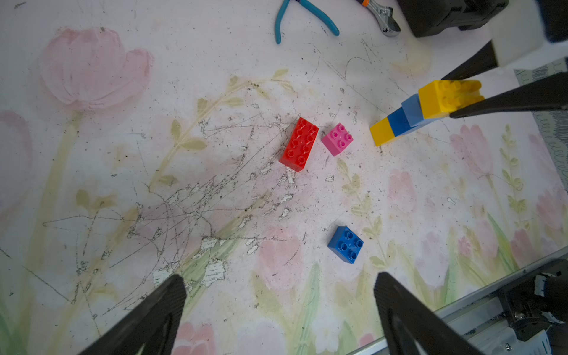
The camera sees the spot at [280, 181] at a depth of 11in.
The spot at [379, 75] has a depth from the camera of 14in.
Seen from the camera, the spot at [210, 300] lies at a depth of 9in.
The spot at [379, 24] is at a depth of 15in.
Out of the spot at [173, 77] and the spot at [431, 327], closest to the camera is the spot at [431, 327].
